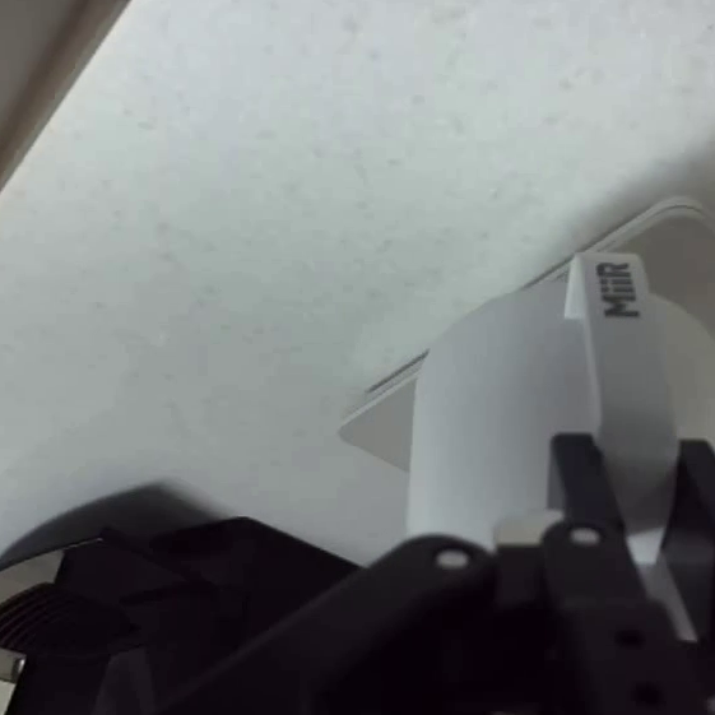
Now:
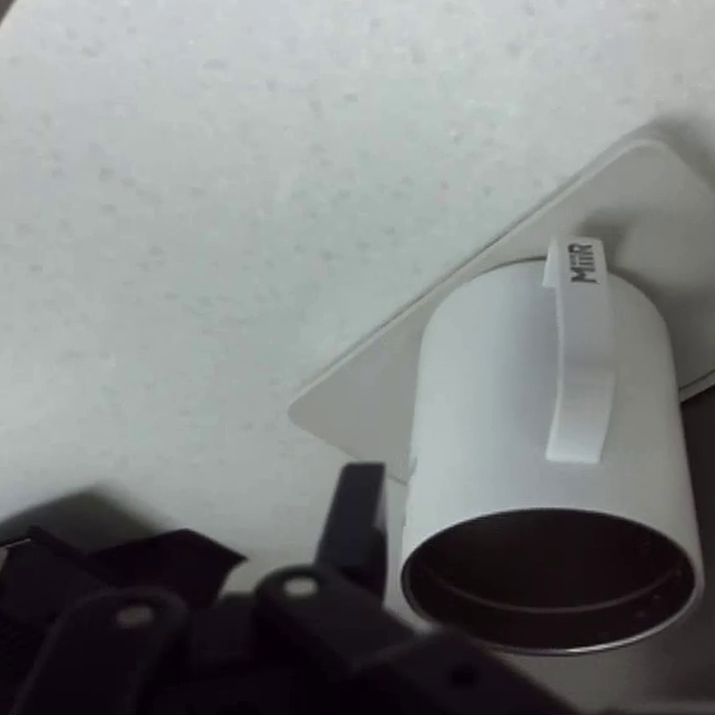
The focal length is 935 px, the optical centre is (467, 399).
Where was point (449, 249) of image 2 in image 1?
[490, 287]
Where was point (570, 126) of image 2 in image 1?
[606, 184]
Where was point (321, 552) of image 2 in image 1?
on the gripper
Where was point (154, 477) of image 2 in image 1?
[214, 474]
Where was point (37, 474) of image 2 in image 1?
[105, 472]
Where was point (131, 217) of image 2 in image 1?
[188, 262]
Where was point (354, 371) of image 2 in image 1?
[402, 399]
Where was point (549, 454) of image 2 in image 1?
hidden
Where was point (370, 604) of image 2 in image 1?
on the gripper
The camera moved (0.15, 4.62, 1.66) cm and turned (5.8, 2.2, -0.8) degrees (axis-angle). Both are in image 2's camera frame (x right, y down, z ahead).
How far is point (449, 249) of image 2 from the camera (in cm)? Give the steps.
In image 1: (490, 287)
Lens distortion: small
Corrected for the turn = (490, 287) rotated by (-5.8, -2.2, 0.8) degrees = (455, 382)
Parallax in y = 382 − 249 = 133 px
Pixels from centre = 382 − 399 = -17 px
Depth = (focal length × move down − pixels from centre × move ahead) / parallax = (935 × 4.62 − (-17) × 1.66) / 133 = (4319.7 − (-28.22)) / 133 = 4347.92 / 133 = 32.7 cm
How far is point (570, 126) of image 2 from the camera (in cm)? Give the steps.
In image 1: (606, 184)
Lens distortion: small
Corrected for the turn = (606, 184) rotated by (-5.8, -2.2, 0.8) degrees = (570, 284)
Parallax in y = 284 − 126 = 158 px
Pixels from centre = 284 − 399 = -115 px
Depth = (focal length × move down − pixels from centre × move ahead) / parallax = (935 × 4.62 − (-115) × 1.66) / 158 = (4319.7 − (-190.9)) / 158 = 4510.6 / 158 = 28.5 cm
